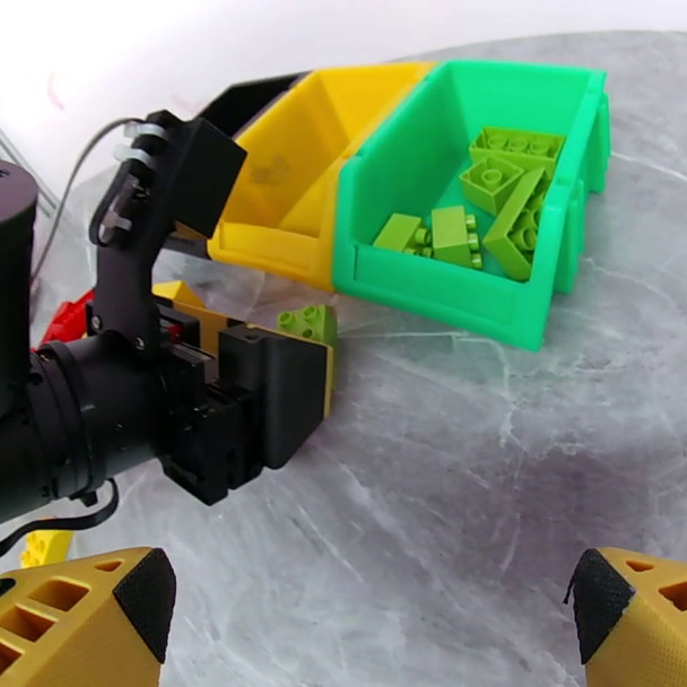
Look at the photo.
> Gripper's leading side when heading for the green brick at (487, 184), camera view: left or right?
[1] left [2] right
[2] right
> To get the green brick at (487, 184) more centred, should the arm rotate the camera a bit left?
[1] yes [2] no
[2] no
